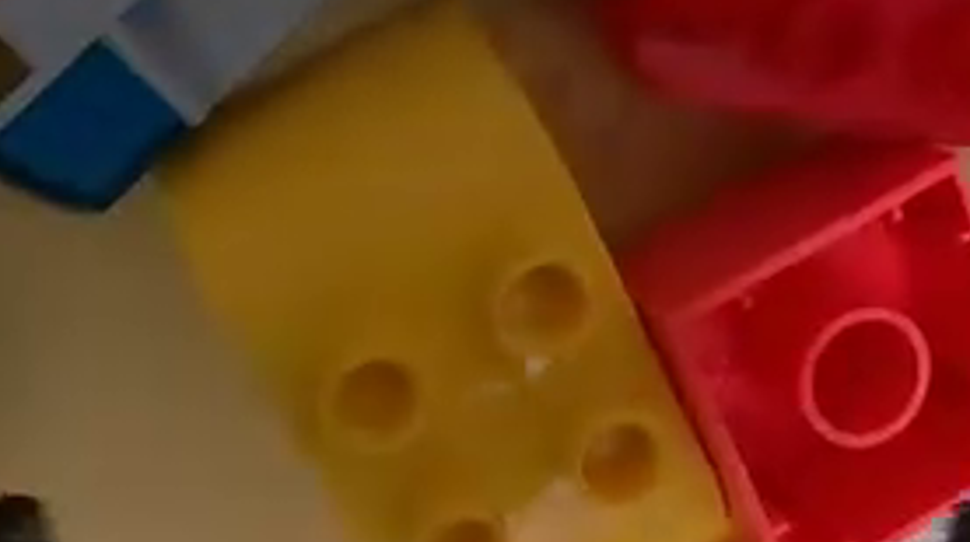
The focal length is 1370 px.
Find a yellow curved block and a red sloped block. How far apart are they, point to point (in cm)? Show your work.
Yellow curved block: at (390, 236), depth ≈ 11.7 cm
Red sloped block: at (831, 316), depth ≈ 12.5 cm
Difference across the image ≈ 4.1 cm
Depth difference = 12.5 - 11.7 = 0.8 cm
Total distance = √(difference across the image² + depth difference²) = √(4.1² + 0.8²) = 4.2 cm
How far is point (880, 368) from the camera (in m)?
0.13
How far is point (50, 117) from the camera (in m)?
0.11
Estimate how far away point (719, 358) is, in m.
0.13
